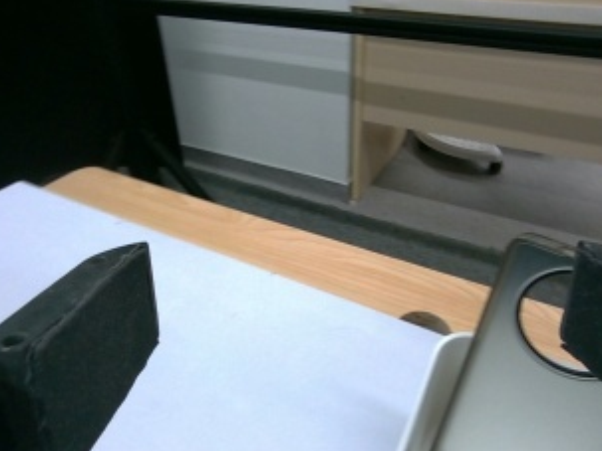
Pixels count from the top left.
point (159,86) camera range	1.5 m
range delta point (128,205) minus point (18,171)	-0.7 m
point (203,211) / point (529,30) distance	0.7 m
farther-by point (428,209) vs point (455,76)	0.4 m
